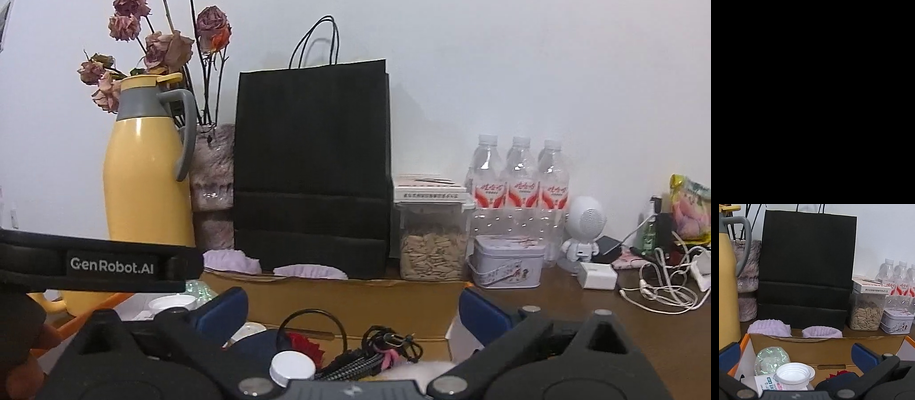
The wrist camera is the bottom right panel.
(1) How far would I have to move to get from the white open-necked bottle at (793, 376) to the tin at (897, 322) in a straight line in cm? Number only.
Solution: 41.1
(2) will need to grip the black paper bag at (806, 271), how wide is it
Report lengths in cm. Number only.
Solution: 24.9
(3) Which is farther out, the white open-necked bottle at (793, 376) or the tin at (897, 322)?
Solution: tin
